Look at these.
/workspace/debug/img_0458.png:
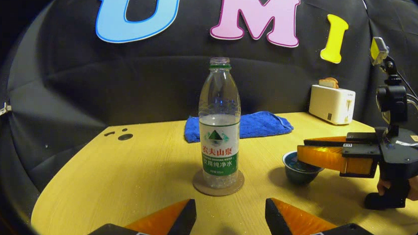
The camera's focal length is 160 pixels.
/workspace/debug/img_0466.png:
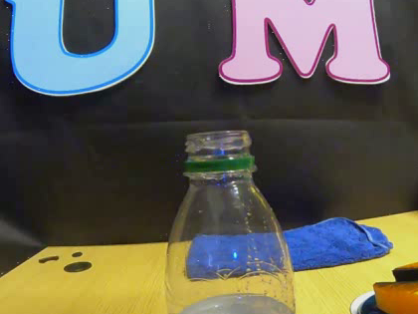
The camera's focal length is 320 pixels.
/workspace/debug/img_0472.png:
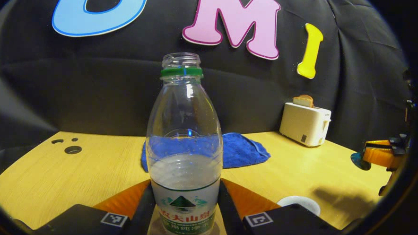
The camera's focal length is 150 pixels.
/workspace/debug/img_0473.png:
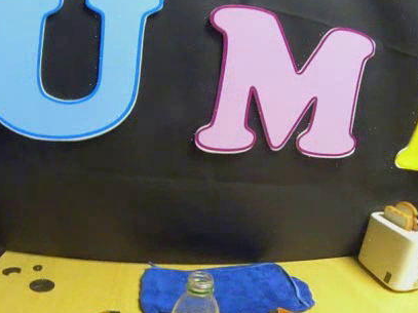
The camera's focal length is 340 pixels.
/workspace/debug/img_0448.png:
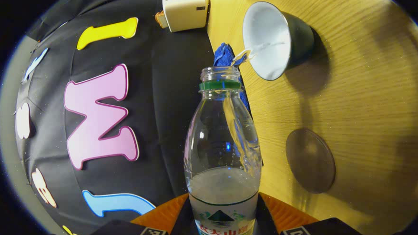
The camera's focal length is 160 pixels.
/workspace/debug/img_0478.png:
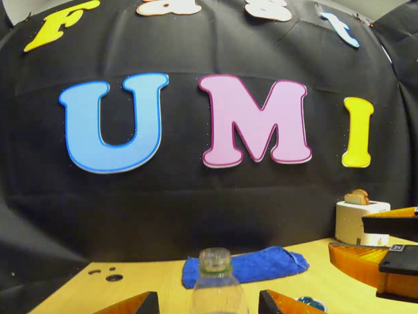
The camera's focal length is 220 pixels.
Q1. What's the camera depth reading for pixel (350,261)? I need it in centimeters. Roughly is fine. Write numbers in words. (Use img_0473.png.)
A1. Seventy-nine centimetres

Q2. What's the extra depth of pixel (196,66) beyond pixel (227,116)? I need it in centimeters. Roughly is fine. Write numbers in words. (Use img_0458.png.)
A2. Twenty-nine centimetres

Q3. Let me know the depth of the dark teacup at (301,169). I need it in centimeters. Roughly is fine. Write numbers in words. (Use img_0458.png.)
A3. Twenty-three centimetres

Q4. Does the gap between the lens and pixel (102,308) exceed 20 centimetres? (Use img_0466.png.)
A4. Yes

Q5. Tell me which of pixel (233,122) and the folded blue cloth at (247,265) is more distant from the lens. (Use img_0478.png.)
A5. Pixel (233,122)

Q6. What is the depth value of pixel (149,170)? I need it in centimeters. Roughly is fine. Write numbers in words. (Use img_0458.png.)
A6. Thirty-two centimetres

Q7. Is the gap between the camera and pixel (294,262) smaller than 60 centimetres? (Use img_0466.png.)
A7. Yes

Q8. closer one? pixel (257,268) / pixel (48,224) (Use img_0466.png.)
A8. Pixel (257,268)

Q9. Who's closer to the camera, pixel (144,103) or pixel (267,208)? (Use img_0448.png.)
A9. Pixel (267,208)

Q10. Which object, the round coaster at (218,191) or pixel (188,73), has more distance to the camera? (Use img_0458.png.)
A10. Pixel (188,73)

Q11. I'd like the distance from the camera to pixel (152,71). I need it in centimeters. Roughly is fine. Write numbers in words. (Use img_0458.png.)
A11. Forty-nine centimetres

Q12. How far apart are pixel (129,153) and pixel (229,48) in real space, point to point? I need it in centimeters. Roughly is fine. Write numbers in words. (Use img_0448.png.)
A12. Forty-four centimetres

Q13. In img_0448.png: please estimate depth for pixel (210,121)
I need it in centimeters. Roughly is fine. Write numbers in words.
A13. Ten centimetres

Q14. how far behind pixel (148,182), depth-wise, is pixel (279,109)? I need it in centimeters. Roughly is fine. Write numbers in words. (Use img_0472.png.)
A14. Forty-eight centimetres

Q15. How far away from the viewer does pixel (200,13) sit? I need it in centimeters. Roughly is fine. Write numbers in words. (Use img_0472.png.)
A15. Thirty-two centimetres

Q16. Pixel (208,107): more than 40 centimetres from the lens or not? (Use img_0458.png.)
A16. No

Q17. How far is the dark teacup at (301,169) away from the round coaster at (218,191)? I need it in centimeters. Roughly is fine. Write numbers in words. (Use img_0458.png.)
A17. Fifteen centimetres

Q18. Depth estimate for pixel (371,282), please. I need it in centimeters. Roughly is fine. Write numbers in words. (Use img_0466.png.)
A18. Thirty-six centimetres

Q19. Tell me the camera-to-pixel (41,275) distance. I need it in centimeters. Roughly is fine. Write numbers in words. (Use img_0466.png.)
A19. Forty-eight centimetres

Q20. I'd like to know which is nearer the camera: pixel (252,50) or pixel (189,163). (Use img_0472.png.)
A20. Pixel (189,163)

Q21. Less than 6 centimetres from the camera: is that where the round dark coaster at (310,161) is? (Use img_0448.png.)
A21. No

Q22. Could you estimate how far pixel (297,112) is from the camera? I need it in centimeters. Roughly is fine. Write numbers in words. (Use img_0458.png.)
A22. Sixty-seven centimetres

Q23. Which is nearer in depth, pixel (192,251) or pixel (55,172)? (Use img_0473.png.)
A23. Pixel (55,172)

